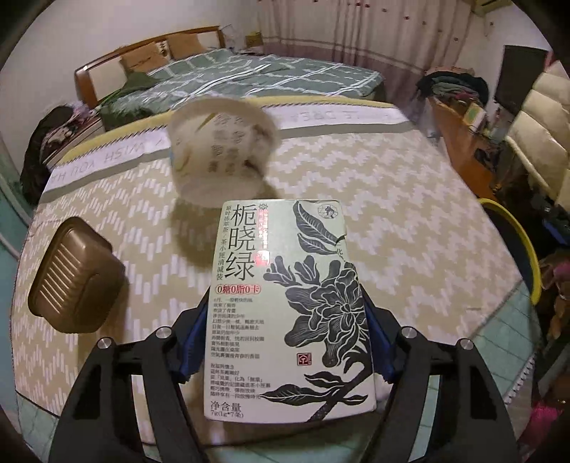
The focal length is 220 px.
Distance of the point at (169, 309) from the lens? About 12.7 centimetres
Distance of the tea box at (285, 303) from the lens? About 8.8 centimetres
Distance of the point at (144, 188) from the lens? About 19.6 centimetres
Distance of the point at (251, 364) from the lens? About 7.1 centimetres
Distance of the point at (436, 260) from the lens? About 15.8 centimetres
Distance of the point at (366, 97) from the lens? About 104.8 centimetres
